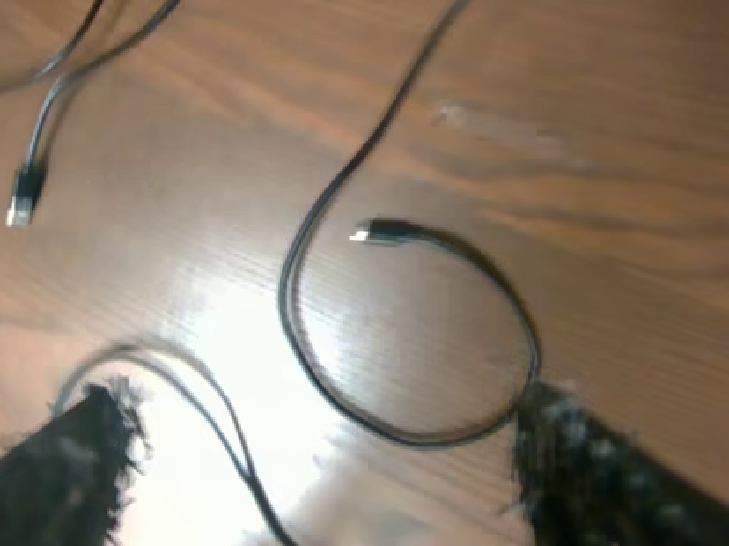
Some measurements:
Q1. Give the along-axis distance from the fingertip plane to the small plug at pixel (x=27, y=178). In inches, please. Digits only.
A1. 11.7

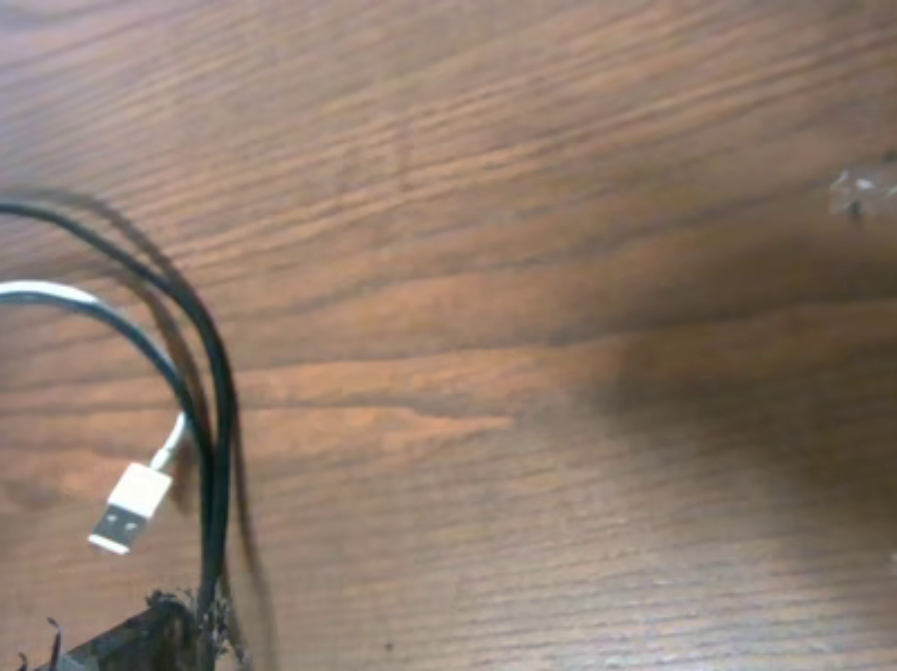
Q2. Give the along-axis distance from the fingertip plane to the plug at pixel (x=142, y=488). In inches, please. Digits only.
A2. 5.6

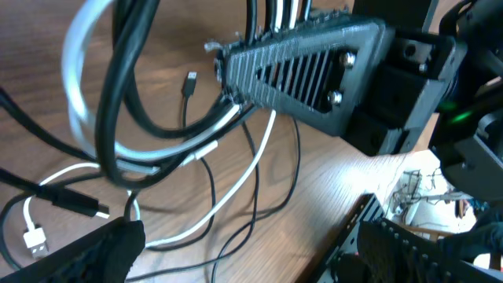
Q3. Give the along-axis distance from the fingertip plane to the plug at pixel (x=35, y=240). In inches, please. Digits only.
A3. 4.3

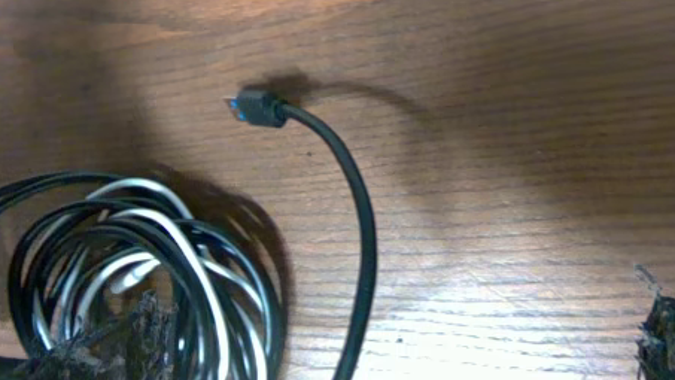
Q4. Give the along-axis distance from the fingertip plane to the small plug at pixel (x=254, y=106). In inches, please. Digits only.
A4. 4.4

